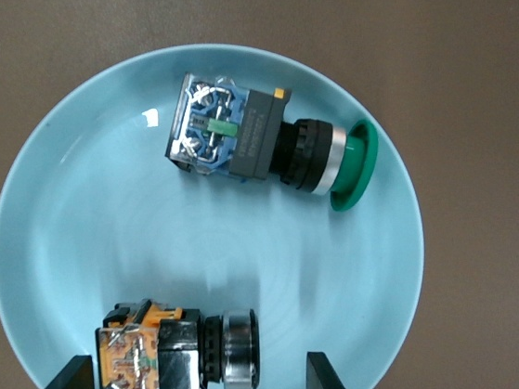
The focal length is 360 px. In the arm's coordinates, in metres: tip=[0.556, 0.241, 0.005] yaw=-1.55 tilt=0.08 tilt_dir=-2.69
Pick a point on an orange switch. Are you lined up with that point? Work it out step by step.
Orange switch: at (176, 356)
Spot straight below the gripper: (202, 361)
Error right in the picture ≈ -0.010 m
Error up in the picture ≈ 0.012 m
Picture right, in the arm's axes = (cos(yaw), sin(yaw)) = (cos(-1.55), sin(-1.55)) = (0.021, -1.000)
Picture up, in the arm's axes = (-sin(yaw), cos(yaw)) = (1.000, 0.021)
Move = error right * picture right + error up * picture up = -0.010 * (0.021, -1.000) + 0.012 * (1.000, 0.021) = (0.012, 0.010) m
Target = tip + move = (0.556, 0.241) + (0.012, 0.010) = (0.568, 0.251) m
Distance to move = sqrt(0.012^2 + 0.010^2) = 0.016 m
Lined up (within 0.02 m)? 0.016 < 0.02, so yes
